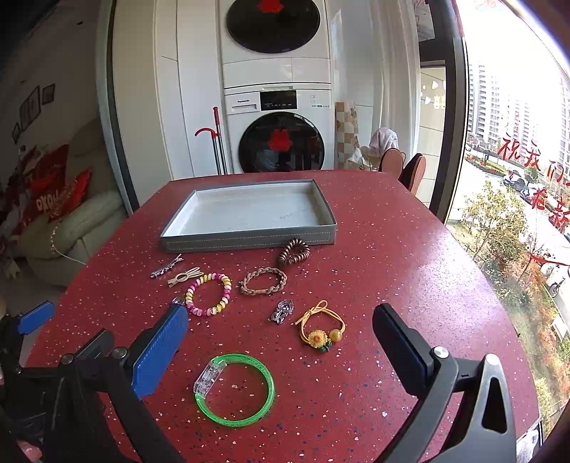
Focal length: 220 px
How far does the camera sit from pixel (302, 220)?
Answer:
40.2 centimetres, roughly.
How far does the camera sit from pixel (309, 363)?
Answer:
19.1 centimetres, roughly.
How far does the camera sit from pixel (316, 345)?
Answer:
19.9 centimetres, roughly.
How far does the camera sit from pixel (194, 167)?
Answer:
124.1 centimetres, roughly.
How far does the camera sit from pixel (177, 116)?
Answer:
97.0 centimetres, roughly.
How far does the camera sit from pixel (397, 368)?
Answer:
7.2 centimetres, roughly.
